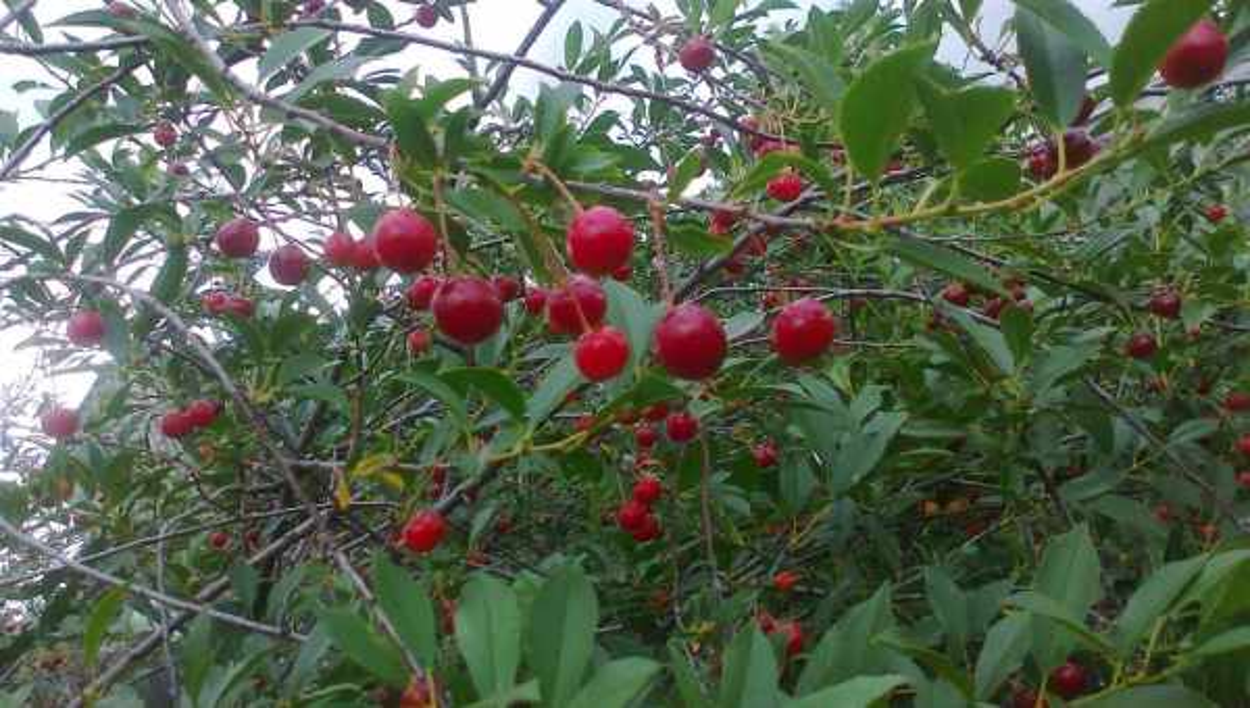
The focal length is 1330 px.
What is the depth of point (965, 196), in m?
0.295
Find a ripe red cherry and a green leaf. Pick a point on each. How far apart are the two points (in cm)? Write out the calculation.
Ripe red cherry: at (690, 342), depth ≈ 30.4 cm
Green leaf: at (882, 107), depth ≈ 28.2 cm
Offset in the image plane ≈ 6.3 cm
Depth offset = 30.4 − 28.2 = 2.2 cm
Straight-line distance = √(offset in the image plane² + depth offset²) = √(6.3² + 2.2²) = 6.7 cm
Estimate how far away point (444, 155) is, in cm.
32.1
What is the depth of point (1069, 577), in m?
0.342
